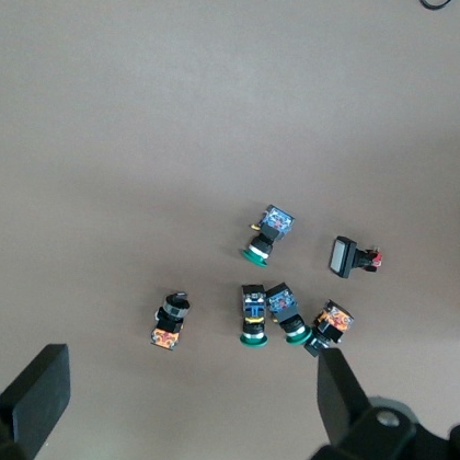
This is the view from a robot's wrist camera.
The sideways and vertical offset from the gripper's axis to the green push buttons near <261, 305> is 6.1 cm right and 11.9 cm down.
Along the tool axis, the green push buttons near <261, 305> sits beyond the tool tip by 38.3 cm.
